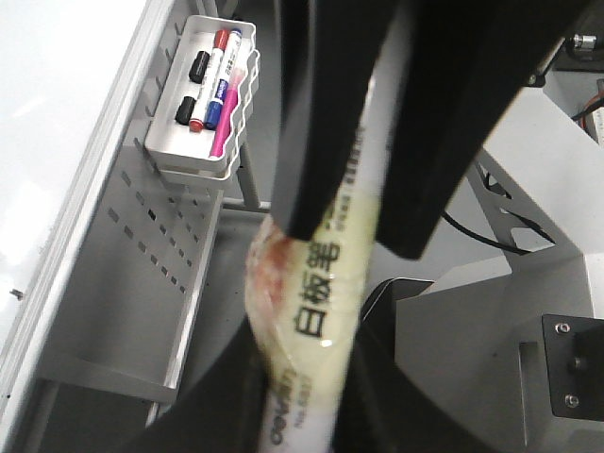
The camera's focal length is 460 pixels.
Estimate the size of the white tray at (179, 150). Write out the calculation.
Real span: about 21.2 cm
Opposite edges: (184, 183), (225, 20)
Span in pixels = sqrt((225 - 184)^2 + (183 - 20)^2) = 168 px
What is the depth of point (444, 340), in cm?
70.7
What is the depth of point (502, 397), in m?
0.533
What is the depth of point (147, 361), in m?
0.579
